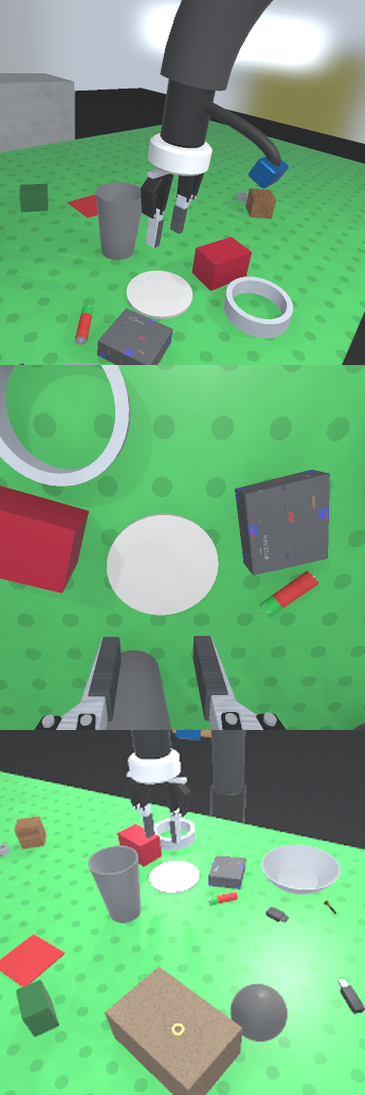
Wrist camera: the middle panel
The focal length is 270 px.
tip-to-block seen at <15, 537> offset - 3.5 in left, 2.2 in up, 1.4 in forward
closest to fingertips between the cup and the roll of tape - the cup
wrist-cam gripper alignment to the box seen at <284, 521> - 3.6 in right, 2.4 in up
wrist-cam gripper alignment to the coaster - 0.2 in right, 0.7 in up
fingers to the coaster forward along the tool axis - 3.3 in
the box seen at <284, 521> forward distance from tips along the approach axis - 2.6 in
